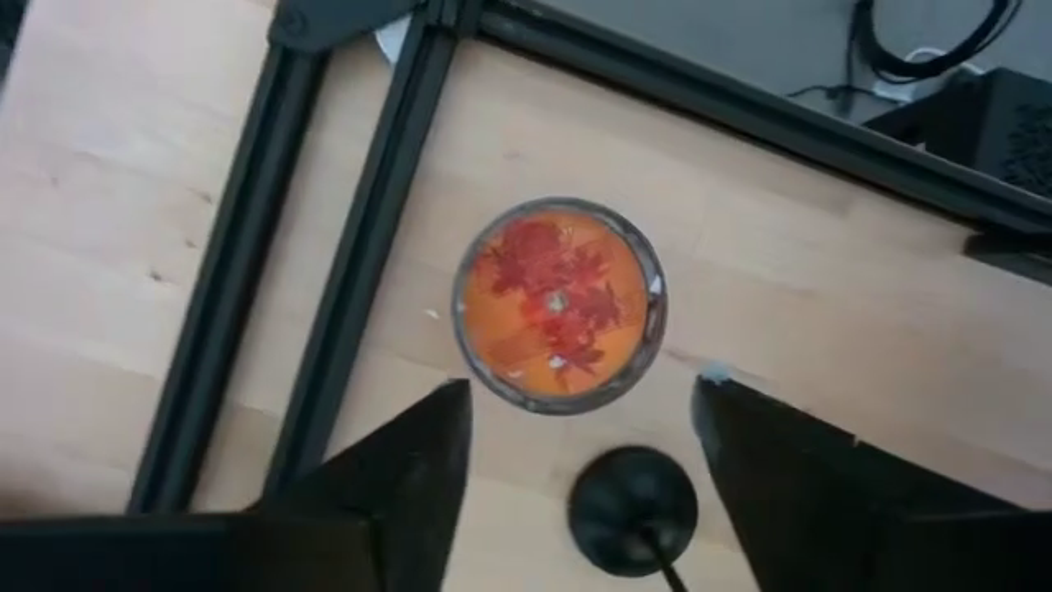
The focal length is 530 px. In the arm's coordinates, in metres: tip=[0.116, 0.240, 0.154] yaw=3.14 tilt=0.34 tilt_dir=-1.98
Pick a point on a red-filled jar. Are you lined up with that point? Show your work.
Red-filled jar: at (559, 305)
Where the gripper would land: (522, 342)
Offset right in the image: about 0.014 m
Offset up in the image: about 0.014 m
Image right, in the arm's axes = (cos(yaw), sin(yaw)) = (cos(3.14), sin(3.14)) = (-1.000, 0.002)
Image up, in the arm's axes = (-sin(yaw), cos(yaw)) = (-0.002, -1.000)
Move = offset right * image right + offset up * image up = 0.014 * (-1.000, 0.002) + 0.014 * (-0.002, -1.000) = (-0.014, -0.014) m
Goal = tip + move = (0.116, 0.240) + (-0.014, -0.014) = (0.102, 0.226) m
Distance to move = sqrt((-0.014)^2 + (-0.014)^2) = 0.01980 m
Lined up (within 0.02 m)? 0.01980 < 0.02, so yes
